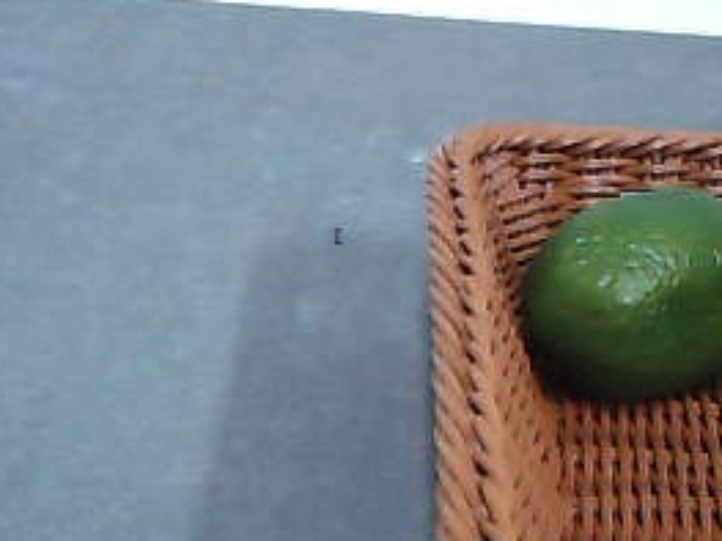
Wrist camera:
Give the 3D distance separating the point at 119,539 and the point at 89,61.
About 0.366 m
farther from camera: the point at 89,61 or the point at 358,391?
The point at 89,61
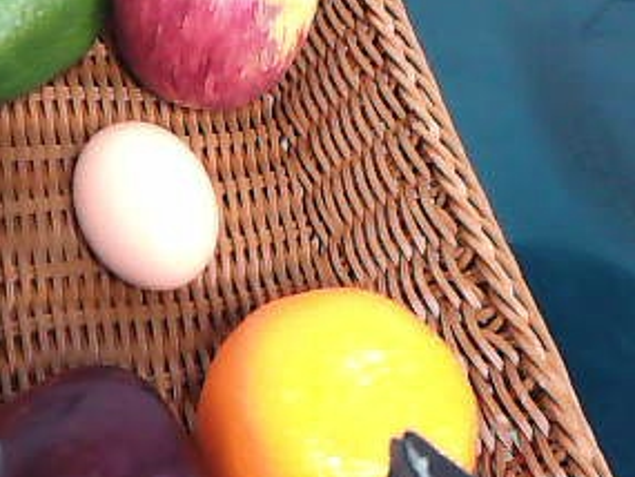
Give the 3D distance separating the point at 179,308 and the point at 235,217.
About 0.043 m
